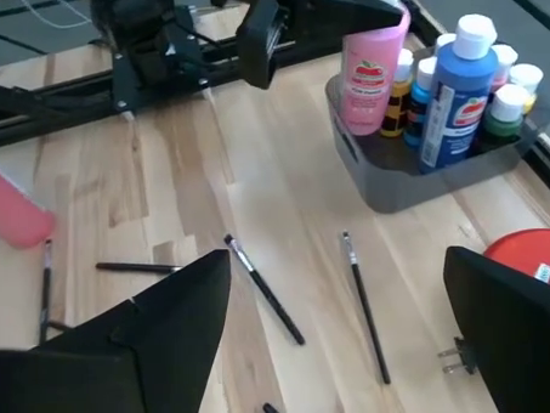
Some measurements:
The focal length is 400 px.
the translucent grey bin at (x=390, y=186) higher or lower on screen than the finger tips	Higher
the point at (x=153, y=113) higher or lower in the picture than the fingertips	Higher
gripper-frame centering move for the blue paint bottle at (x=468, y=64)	Right by 11.8 cm and up by 4.2 cm
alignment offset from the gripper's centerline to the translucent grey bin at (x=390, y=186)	Right by 6.6 cm and down by 6.6 cm
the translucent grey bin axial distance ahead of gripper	25.0 cm
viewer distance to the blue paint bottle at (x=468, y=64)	31.6 cm
